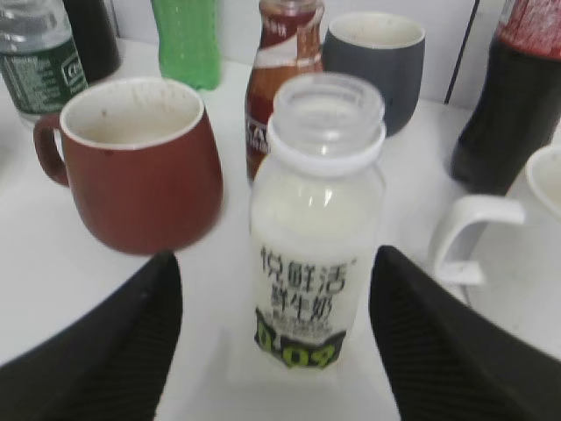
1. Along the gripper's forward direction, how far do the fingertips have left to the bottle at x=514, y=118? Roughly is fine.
Roughly 16 cm.
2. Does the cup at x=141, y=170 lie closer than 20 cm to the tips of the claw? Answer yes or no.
yes
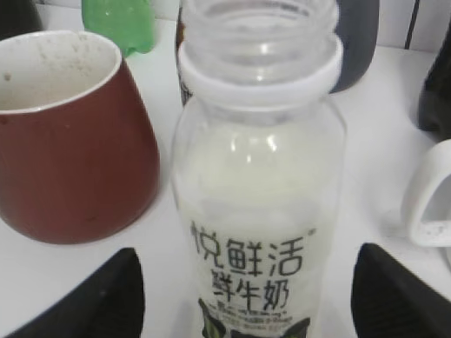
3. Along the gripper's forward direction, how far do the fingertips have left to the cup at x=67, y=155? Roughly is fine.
Roughly 8 cm.
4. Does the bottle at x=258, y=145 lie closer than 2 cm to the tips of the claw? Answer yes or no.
no
